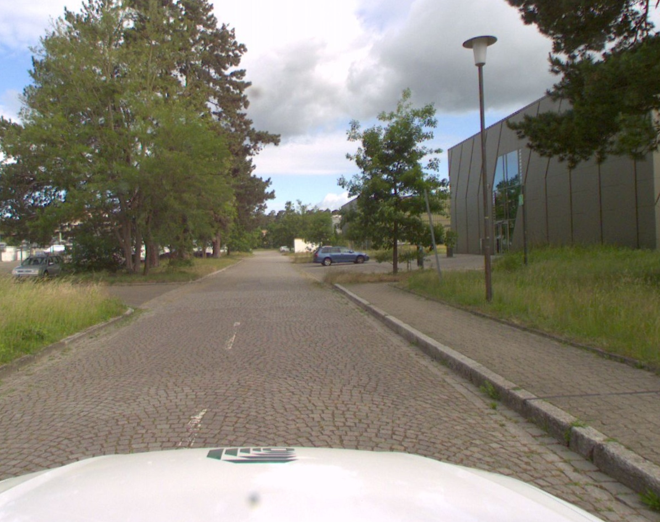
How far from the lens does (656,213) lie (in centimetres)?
2670

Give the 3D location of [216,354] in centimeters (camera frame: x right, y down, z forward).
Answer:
(-167, 132, 759)

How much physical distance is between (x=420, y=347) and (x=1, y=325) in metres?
6.74

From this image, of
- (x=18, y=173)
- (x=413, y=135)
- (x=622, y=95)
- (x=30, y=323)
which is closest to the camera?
(x=30, y=323)

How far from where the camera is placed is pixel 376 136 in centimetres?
2281

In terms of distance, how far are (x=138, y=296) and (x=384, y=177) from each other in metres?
10.8

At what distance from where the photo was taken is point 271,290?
19406 mm

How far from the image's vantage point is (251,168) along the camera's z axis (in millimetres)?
65312

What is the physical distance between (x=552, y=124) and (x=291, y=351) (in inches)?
402

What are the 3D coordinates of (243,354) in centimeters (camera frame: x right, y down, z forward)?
(-127, 130, 749)

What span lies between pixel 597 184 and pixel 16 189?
3338 cm

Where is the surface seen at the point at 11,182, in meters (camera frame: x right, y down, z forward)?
(-19.01, -4.62, 29.14)

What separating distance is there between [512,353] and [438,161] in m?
14.6

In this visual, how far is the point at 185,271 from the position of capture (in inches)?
1129

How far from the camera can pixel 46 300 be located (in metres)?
9.45

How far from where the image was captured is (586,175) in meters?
31.9

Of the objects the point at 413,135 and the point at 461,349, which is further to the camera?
the point at 413,135

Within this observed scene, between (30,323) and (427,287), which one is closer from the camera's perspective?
(30,323)

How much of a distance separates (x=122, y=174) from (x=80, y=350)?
16.0 meters

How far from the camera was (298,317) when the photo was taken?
470 inches

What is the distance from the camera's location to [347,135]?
23.5m

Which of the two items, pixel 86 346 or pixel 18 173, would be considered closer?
pixel 86 346

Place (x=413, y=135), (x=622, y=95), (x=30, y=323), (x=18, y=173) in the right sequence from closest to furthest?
1. (x=30, y=323)
2. (x=622, y=95)
3. (x=413, y=135)
4. (x=18, y=173)
